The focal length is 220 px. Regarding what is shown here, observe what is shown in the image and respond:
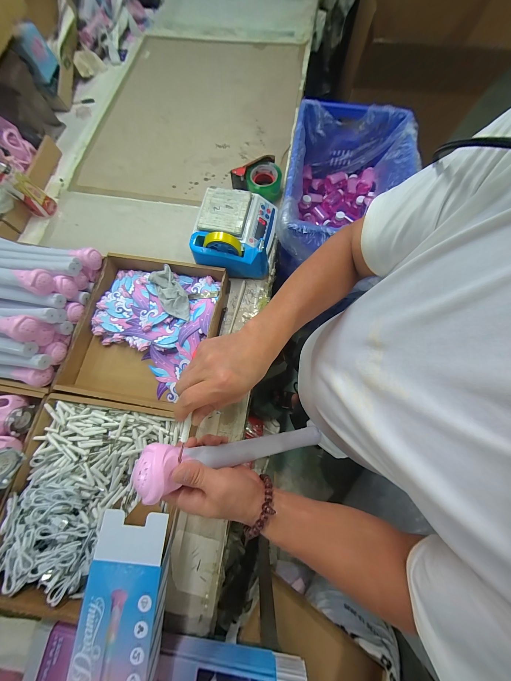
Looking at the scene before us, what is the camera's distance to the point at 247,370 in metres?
0.227

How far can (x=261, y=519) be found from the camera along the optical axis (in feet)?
0.780

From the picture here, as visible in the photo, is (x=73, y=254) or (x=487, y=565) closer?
(x=487, y=565)

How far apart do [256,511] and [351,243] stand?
0.341m

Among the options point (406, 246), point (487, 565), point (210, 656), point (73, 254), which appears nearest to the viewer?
point (487, 565)

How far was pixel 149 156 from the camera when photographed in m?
0.743

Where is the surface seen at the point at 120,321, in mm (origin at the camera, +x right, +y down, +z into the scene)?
(-357, -49, 584)

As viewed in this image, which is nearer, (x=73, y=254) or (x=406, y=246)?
(x=406, y=246)

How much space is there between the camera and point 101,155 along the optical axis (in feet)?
2.573

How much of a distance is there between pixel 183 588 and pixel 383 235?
72.0 centimetres

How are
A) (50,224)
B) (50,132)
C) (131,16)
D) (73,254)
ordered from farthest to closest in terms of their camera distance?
(131,16) > (50,132) > (50,224) > (73,254)

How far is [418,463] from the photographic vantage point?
19.1 cm

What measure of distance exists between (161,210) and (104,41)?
835mm

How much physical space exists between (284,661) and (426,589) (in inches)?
16.74

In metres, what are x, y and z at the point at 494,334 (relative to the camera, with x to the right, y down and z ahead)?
(0.160, -0.004, 0.148)

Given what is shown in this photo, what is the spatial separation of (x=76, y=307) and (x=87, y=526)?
0.491 meters

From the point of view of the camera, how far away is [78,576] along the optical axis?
425 millimetres

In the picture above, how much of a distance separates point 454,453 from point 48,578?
690 mm

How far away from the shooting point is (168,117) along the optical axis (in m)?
0.852

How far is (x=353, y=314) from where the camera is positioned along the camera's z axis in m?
0.300

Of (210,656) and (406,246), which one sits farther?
(210,656)

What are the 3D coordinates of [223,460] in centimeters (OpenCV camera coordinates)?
(-3.9, 14.9, 27.3)

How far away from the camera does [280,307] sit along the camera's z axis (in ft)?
0.898
